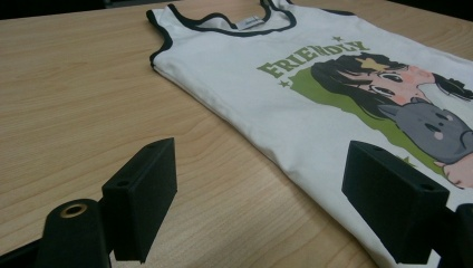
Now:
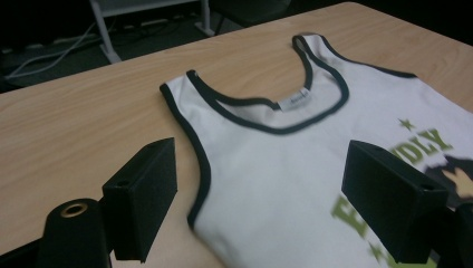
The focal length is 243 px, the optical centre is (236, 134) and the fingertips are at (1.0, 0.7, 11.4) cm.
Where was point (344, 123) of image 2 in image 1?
[287, 36]
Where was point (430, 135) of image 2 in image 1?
[354, 44]
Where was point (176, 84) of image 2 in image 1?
[158, 11]
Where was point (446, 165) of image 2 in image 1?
[359, 56]
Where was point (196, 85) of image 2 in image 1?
[174, 11]
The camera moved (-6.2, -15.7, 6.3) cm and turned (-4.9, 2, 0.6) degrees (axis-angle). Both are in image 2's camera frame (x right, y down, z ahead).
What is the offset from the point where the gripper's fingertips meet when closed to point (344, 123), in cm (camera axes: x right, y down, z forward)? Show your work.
Match in image 1: (287, 36)
Lens distortion: small
Without the rotation = (287, 36) rotated by (4.9, -2, -0.6) degrees = (279, 11)
Disparity in y = 11 - 123 = -112 px
Pixels from centre = 11 - 134 = -123 px
Depth = (focal length × move down - pixels from centre × move ahead) / disparity = (243 × (-15.7) - (-123) × 6.3) / (-112) = (-3815.1 - (-774.9)) / (-112) = -3040.2 / (-112) = 27.1 cm
Right of the camera = (x - centre x) × depth / focal length = (344 - 236) × 27.1 / 243 = 12.0 cm
Down from the camera = (y - centre y) × depth / focal length = (123 - 134) × 27.1 / 243 = -1.2 cm
Offset = (right, down, depth) - fingertips = (12.0, -1.2, 27.1) - (1.0, 0.7, 11.4) = (11.0, -1.9, 15.7) cm
Would the fingertips close on that exact spot? no
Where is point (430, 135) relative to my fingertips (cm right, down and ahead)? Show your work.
Match in image 1: (354, 44)
Lens distortion: small
Without the rotation = (354, 44) rotated by (4.9, -2, -0.6) degrees = (347, 20)
Disparity in y = 20 - 135 = -115 px
Pixels from centre = 20 - 134 = -114 px
Depth = (focal length × move down - pixels from centre × move ahead) / disparity = (243 × (-15.7) - (-114) × 6.3) / (-115) = (-3815.1 - (-718.2)) / (-115) = -3096.9 / (-115) = 26.9 cm
Right of the camera ≈ 21.7 cm
Down from the camera ≈ 0.1 cm
Offset = (right, down, depth) - fingertips = (21.7, 0.1, 26.9) - (1.0, 0.7, 11.4) = (20.7, -0.6, 15.5) cm
Would the fingertips close on that exact spot? no
